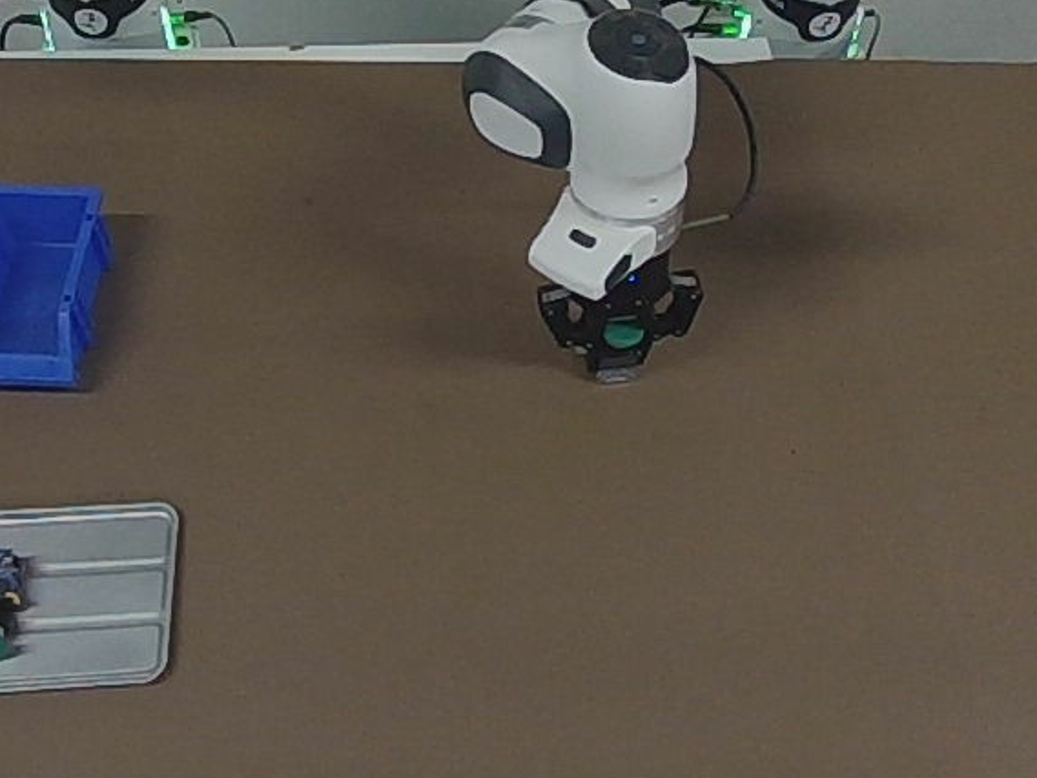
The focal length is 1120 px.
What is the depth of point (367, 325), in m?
1.041
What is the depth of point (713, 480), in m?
0.956
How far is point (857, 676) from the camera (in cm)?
86.0
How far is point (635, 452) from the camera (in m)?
0.968
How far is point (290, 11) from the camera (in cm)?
198.0
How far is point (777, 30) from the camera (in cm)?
132.8
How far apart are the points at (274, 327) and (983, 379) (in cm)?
64.6
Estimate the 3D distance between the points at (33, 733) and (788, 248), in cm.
78.5
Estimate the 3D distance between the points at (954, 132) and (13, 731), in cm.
105.0
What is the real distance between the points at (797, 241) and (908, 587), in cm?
35.1
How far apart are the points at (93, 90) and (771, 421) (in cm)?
77.7
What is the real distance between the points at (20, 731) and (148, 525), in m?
0.175
